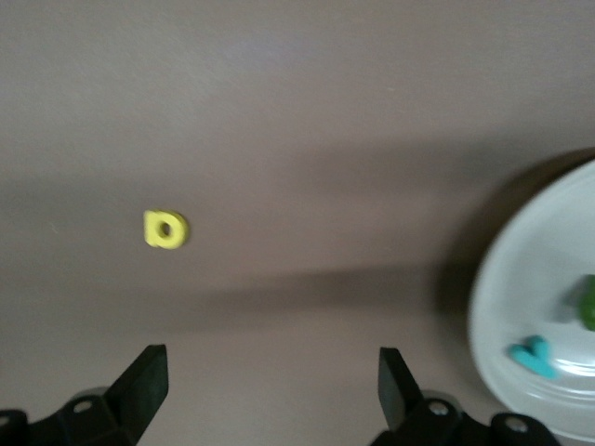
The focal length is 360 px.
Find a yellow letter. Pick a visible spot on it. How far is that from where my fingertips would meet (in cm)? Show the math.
Where the fingertips would meet: at (276, 355), depth ≈ 16.4 cm
Yellow letter: at (165, 227), depth ≈ 24.3 cm
Ahead = object depth - fingertip depth = 24.3 - 16.4 = 7.9 cm
Right of the fingertips ≈ -8.0 cm
Down from the fingertips ≈ -5.8 cm
Straight-line distance = √(ahead² + right² + down²) = √(7.9² + (-8.0)² + (-5.8)²) = 12.7 cm
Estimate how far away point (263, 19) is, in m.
0.202
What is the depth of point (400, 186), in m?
0.222
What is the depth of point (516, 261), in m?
0.222
